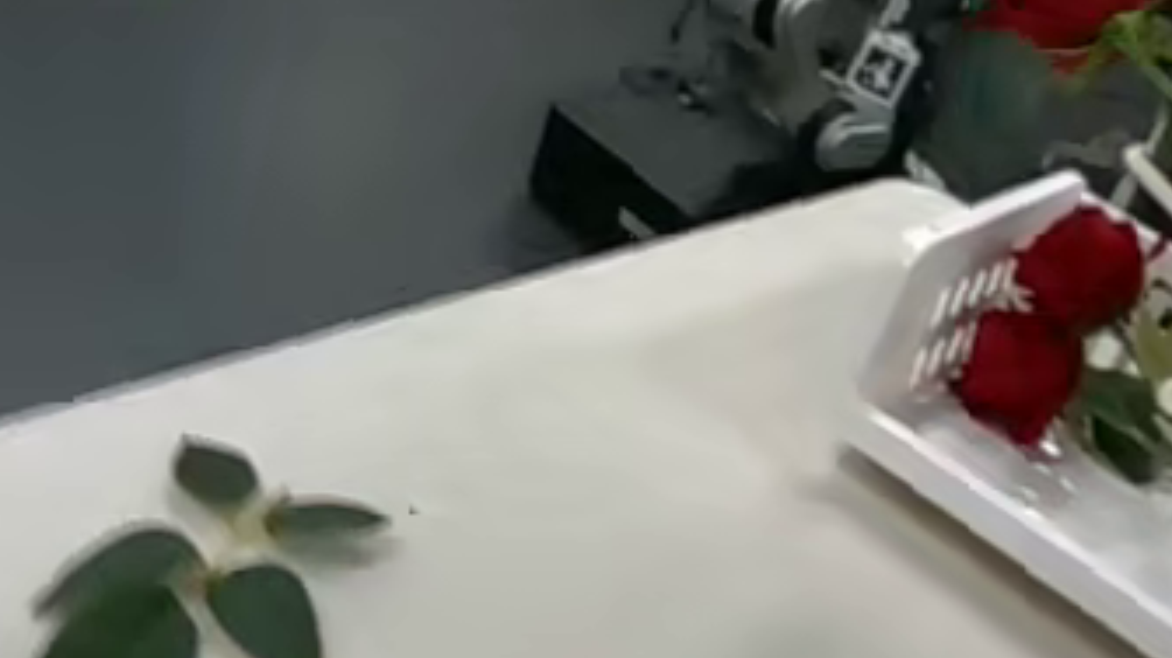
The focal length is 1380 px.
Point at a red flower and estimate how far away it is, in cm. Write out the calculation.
Position in the image: (1082, 271)
Endpoints: (1036, 309), (1134, 235)
Span in the image = sqrt((1134 - 1036)**2 + (309 - 235)**2) = 123 px
True span ~ 6.8 cm
Depth = focal length * true span / span in the image = 1380 * 6.8 / 123 = 76.3 cm
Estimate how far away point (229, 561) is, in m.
0.501
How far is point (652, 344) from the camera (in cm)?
74.8
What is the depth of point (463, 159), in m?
2.614
